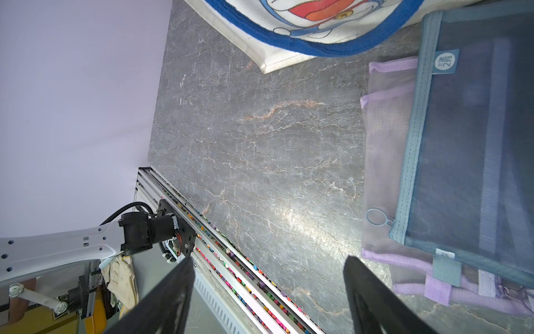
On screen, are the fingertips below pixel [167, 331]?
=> No.
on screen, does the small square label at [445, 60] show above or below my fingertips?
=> The small square label at [445, 60] appears above the fingertips in the photo.
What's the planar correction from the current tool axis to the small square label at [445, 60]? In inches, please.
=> Move the gripper 7.0 in to the right and 3.5 in up.
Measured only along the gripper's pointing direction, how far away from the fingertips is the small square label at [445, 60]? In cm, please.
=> 15.0 cm ahead.
